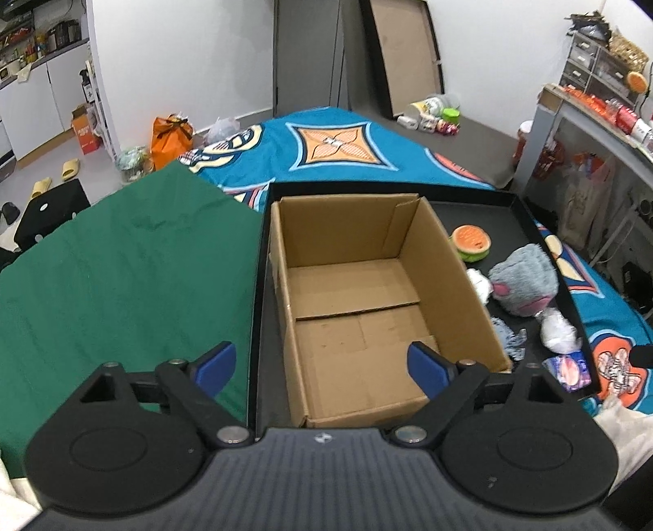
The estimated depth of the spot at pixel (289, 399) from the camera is 230 mm.
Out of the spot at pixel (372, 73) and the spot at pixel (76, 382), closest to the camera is the spot at pixel (76, 382).
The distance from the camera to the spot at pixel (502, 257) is 376 mm.
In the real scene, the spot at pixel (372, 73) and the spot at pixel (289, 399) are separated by 790 mm, point to point.
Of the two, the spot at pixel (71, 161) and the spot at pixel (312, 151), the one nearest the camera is the spot at pixel (312, 151).
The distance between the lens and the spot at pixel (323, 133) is 568 mm.
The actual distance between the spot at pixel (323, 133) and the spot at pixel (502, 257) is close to 408 mm.
